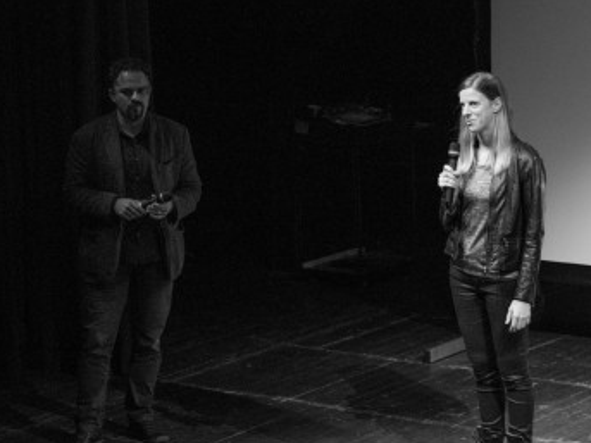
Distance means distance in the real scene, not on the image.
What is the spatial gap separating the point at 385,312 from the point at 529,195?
168 inches

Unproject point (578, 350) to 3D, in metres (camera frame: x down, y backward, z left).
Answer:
(0.58, -11.51, -1.27)

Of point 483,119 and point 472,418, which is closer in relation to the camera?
point 483,119

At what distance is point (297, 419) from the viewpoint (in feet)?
33.6

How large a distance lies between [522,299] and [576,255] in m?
3.52

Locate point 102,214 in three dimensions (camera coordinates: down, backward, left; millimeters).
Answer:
(-25, -9371, 703)

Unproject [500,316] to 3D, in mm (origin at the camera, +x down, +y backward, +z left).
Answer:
(315, -8533, -681)

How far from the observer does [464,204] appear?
859 centimetres

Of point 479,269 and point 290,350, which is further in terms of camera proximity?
point 290,350

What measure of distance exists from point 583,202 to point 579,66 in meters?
0.63

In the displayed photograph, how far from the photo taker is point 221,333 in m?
12.3

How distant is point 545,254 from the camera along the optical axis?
39.4 feet

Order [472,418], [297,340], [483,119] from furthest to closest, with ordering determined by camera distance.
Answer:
[297,340]
[472,418]
[483,119]

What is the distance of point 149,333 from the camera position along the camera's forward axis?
973 cm

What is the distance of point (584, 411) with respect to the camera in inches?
402

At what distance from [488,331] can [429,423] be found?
1.45 metres

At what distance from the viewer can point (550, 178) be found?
1191 centimetres

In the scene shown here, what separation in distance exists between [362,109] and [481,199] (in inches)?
218

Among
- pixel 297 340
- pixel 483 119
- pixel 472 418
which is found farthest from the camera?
pixel 297 340

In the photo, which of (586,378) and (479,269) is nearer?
(479,269)

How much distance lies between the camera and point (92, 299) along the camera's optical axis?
9.67 meters

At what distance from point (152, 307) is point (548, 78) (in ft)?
9.46

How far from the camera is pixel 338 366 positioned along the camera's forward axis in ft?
37.2
